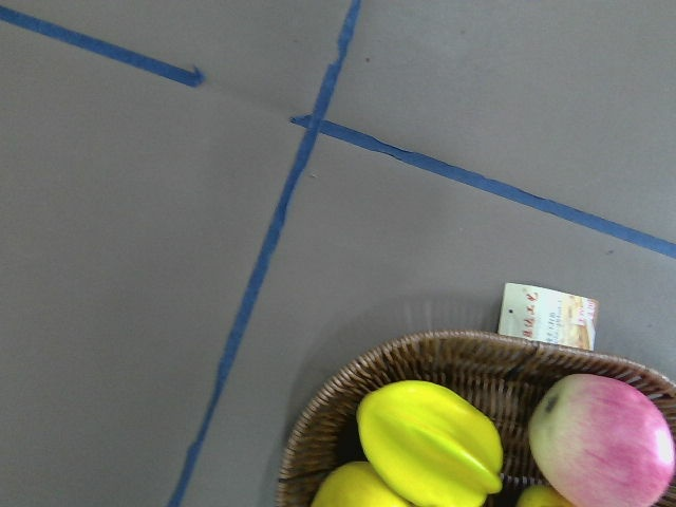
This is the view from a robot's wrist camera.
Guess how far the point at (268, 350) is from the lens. ~361 millimeters
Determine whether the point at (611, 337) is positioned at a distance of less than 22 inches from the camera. yes
